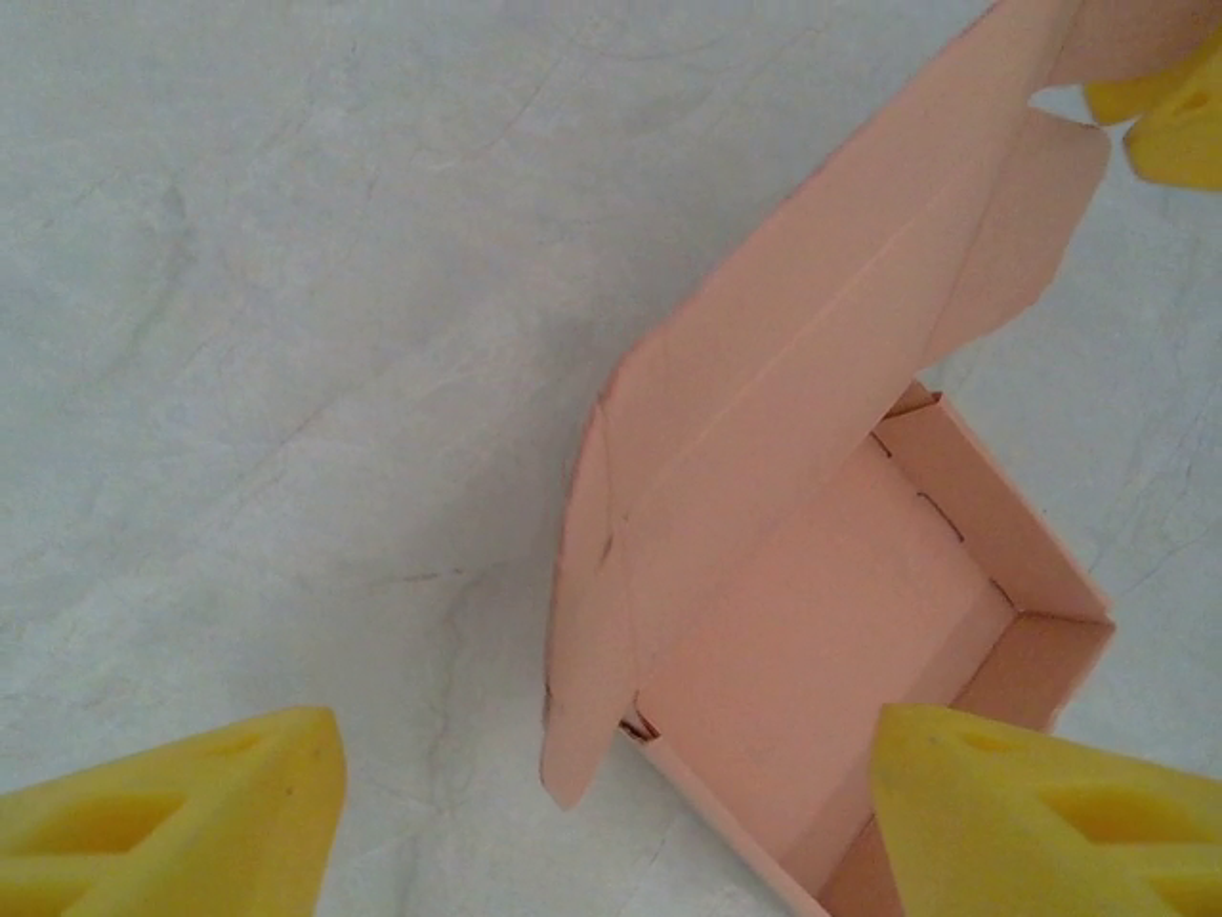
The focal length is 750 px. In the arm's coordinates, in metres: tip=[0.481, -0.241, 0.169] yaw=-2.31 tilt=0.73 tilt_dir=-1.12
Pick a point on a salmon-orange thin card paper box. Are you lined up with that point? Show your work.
Salmon-orange thin card paper box: pixel (799, 553)
Going straight down, the gripper lands at: (454, 674)
Gap right in the picture: about 0.123 m
Gap up in the picture: about 0.039 m
Picture right, in the arm's axes = (cos(yaw), sin(yaw)) = (cos(-2.31), sin(-2.31)) = (-0.674, -0.739)
Picture up, in the arm's axes = (-sin(yaw), cos(yaw)) = (0.739, -0.674)
Move = gap right * picture right + gap up * picture up = 0.123 * (-0.674, -0.739) + 0.039 * (0.739, -0.674) = (-0.054, -0.117) m
Target = tip + move = (0.481, -0.241) + (-0.054, -0.117) = (0.427, -0.358) m
Length of the move = sqrt((-0.054)^2 + (-0.117)^2) = 0.129 m
Lined up (within 0.02 m)? 0.129 >= 0.02, so no
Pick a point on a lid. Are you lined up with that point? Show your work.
Lid: pixel (930, 230)
Going straight down, the gripper lands at: (454, 674)
Gap right in the picture: about 0.082 m
Gap up in the picture: about 0.095 m
Picture right, in the arm's axes = (cos(yaw), sin(yaw)) = (cos(-2.31), sin(-2.31)) = (-0.674, -0.739)
Picture up, in the arm's axes = (-sin(yaw), cos(yaw)) = (0.739, -0.674)
Move = gap right * picture right + gap up * picture up = 0.082 * (-0.674, -0.739) + 0.095 * (0.739, -0.674) = (0.015, -0.125) m
Target = tip + move = (0.481, -0.241) + (0.015, -0.125) = (0.496, -0.366) m
Length of the move = sqrt(0.015^2 + (-0.125)^2) = 0.126 m
Lined up (within 0.02 m)? 0.126 >= 0.02, so no
